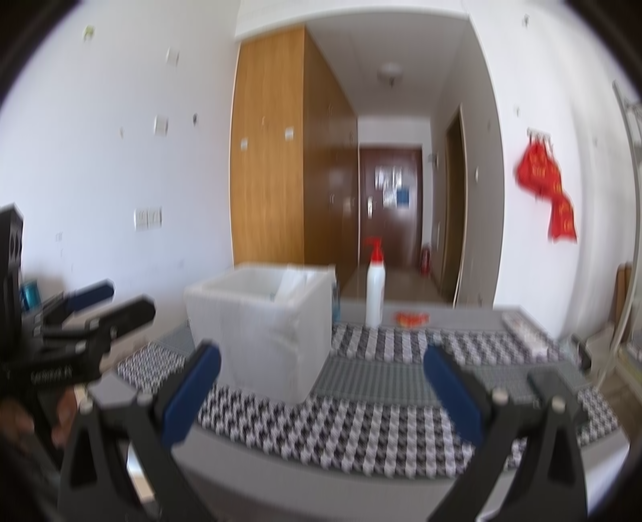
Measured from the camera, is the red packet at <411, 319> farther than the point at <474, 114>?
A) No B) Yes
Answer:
A) No
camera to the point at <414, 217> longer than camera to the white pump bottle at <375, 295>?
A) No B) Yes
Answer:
B) Yes
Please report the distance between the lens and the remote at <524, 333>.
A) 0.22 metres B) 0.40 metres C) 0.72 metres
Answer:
B) 0.40 metres
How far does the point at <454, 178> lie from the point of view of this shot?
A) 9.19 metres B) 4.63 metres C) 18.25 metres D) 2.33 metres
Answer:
D) 2.33 metres
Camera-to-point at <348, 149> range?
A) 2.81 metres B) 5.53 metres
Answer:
A) 2.81 metres
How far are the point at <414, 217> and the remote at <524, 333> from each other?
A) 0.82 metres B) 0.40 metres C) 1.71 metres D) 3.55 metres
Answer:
D) 3.55 metres
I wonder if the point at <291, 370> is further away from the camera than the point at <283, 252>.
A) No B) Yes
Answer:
A) No
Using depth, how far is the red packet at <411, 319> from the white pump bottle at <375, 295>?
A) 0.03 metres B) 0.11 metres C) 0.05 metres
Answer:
B) 0.11 metres
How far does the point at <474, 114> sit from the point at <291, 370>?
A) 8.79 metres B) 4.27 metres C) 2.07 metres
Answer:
C) 2.07 metres
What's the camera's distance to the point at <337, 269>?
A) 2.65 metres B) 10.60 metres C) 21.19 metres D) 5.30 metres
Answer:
A) 2.65 metres
